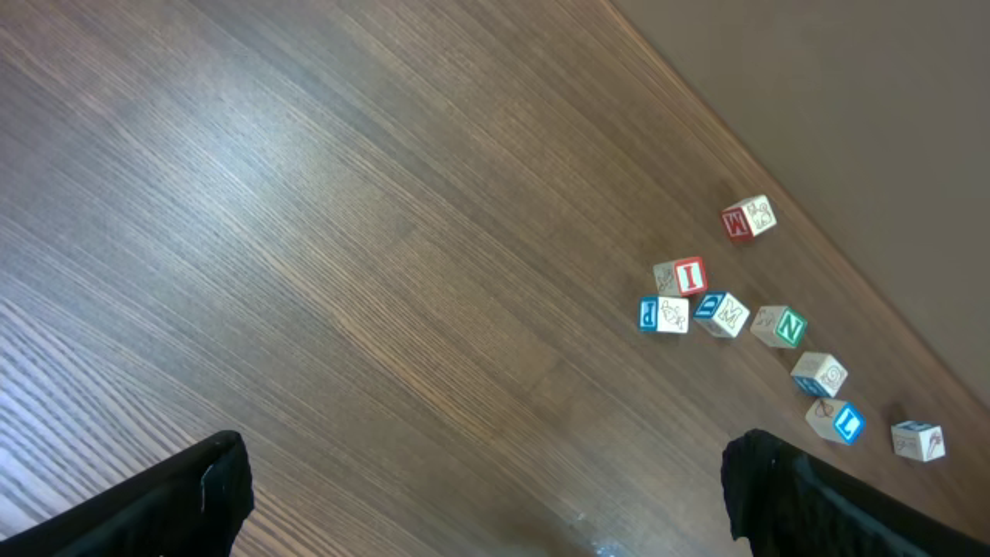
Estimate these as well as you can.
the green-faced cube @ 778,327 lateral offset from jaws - right: 259 millimetres
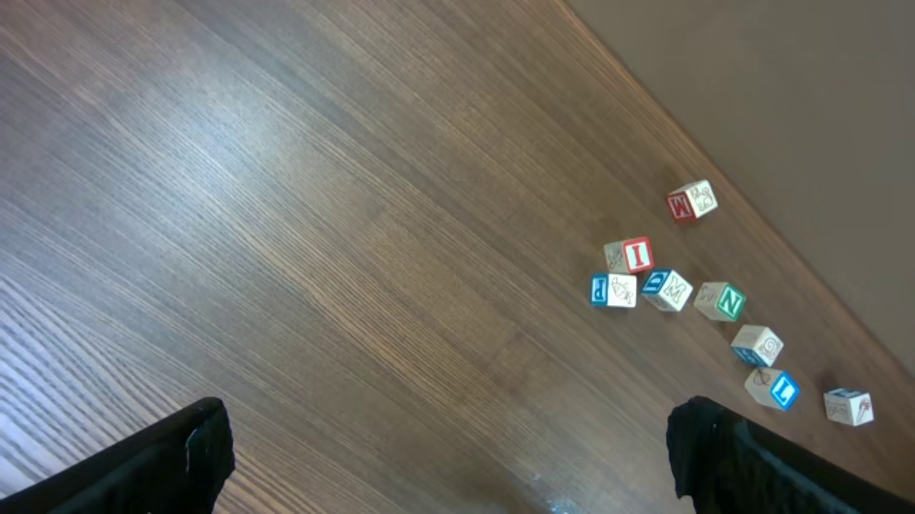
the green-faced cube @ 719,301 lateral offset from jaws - right: 259 millimetres
